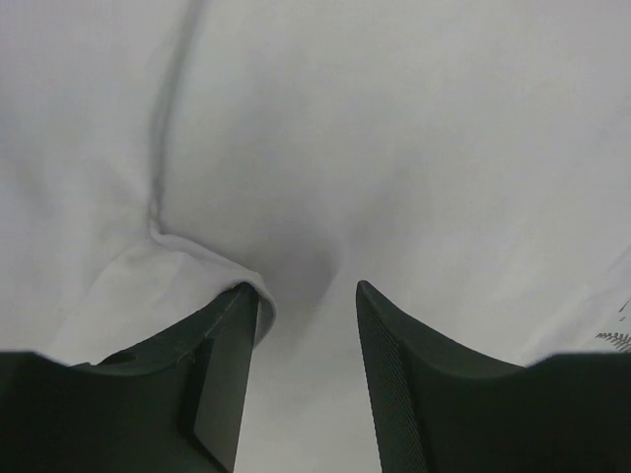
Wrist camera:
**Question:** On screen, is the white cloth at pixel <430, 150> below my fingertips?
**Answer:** nope

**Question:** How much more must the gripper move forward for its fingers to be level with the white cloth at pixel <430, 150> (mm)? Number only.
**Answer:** 42

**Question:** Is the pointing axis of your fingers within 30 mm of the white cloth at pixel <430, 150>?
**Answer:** nope

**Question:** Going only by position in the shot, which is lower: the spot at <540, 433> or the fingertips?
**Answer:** the spot at <540, 433>

